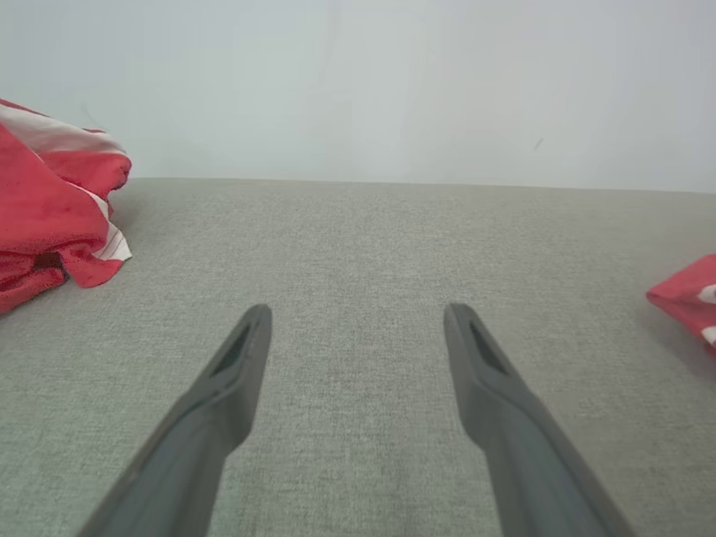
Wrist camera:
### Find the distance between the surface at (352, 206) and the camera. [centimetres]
35.3

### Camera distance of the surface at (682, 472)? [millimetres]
163

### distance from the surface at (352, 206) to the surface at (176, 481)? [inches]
11.9

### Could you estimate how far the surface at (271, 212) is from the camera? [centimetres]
33.9

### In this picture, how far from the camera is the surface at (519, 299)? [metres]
0.246

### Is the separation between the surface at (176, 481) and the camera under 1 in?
no

